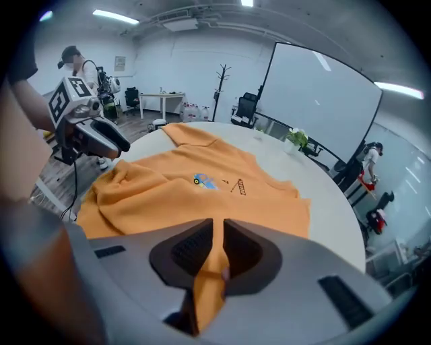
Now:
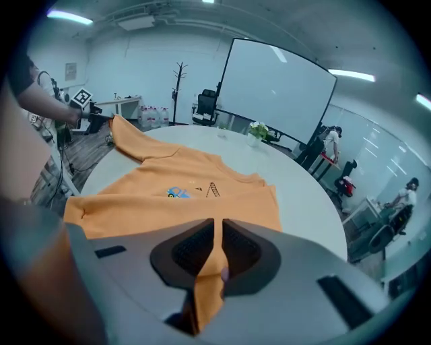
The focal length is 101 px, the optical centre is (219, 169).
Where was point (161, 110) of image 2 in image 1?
[202, 109]
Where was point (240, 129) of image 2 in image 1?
[279, 136]
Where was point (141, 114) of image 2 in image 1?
[183, 110]
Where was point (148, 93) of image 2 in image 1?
[191, 90]
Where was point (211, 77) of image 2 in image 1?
[253, 81]
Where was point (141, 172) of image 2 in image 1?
[175, 154]
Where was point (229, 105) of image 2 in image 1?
[269, 109]
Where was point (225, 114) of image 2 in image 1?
[264, 119]
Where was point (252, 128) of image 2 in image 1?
[291, 134]
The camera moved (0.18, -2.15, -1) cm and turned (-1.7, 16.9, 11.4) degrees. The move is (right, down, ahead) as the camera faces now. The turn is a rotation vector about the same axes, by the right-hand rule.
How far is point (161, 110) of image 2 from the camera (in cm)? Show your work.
In image 1: (202, 109)
Lens distortion: too large to triangulate
Estimated depth: about 232.6 cm
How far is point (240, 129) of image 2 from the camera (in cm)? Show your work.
In image 1: (279, 136)
Lens distortion: too large to triangulate
Estimated depth: about 324.0 cm
